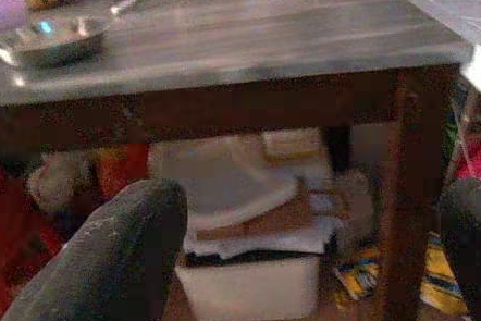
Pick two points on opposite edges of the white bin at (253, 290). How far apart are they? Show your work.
True span: about 27.9 cm
Edges: (186, 293), (316, 289)
Span in pixels = sqrt((316 - 186)^2 + (293 - 289)^2) = 130 px
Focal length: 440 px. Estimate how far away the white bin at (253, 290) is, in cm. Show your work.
Distance from the camera = focal length * true span / span in pixels = 440 * 27.9 / 130 = 94.4 cm
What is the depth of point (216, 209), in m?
0.924
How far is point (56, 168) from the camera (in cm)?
96.5
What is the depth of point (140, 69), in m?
0.478
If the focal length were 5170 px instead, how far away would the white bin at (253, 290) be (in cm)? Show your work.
Distance from the camera = focal length * true span / span in pixels = 5170 * 27.9 / 130 = 1109.6 cm
